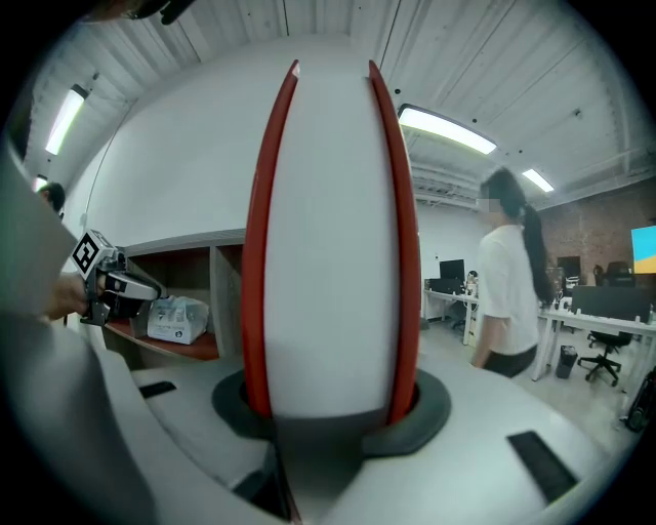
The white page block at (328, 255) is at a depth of five centimetres.
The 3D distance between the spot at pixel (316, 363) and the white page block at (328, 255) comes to four centimetres.
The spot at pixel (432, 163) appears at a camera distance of one hundred ninety-eight centimetres.
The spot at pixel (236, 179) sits thirty-six centimetres from the camera.
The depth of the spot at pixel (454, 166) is one hundred ninety-four centimetres.
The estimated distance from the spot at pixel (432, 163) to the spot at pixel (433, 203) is one hundred thirty-three centimetres.
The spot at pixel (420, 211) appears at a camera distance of three hundred sixteen centimetres.
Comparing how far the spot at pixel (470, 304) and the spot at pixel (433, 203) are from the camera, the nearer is the spot at pixel (470, 304).
